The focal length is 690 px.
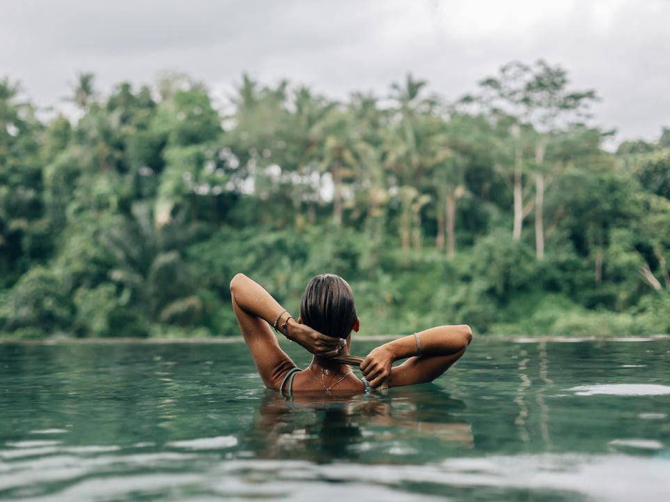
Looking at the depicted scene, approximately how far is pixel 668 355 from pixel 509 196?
26.2 metres

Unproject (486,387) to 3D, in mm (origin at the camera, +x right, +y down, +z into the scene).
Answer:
(1205, 1088, 5535)

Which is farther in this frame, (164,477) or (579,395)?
(579,395)

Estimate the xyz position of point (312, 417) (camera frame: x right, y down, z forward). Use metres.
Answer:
(-0.12, 0.91, 3.79)

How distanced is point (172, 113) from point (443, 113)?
1466 cm

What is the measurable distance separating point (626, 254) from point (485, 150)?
9234 millimetres

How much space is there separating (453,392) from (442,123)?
30492mm

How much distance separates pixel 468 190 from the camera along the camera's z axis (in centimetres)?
3421

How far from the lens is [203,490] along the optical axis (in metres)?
2.38

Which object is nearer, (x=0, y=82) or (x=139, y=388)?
(x=139, y=388)

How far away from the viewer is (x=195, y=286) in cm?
2765

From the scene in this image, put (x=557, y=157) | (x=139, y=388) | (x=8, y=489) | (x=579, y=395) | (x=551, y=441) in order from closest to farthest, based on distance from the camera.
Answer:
(x=8, y=489) < (x=551, y=441) < (x=579, y=395) < (x=139, y=388) < (x=557, y=157)

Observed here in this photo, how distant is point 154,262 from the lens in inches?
1052

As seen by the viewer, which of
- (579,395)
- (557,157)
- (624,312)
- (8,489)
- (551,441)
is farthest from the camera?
(557,157)

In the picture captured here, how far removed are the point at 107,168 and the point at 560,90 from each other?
2112 centimetres

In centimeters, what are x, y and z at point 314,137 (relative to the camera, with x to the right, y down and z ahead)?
(-97, -539, 3258)

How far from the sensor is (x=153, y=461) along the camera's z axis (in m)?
2.86

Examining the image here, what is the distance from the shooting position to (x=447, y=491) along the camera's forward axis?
2368mm

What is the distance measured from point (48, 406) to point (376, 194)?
2724 cm

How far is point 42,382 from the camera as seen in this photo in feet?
21.7

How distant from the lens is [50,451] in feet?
10.2

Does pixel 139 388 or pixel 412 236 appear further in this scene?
pixel 412 236

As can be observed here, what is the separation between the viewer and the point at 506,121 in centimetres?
3381
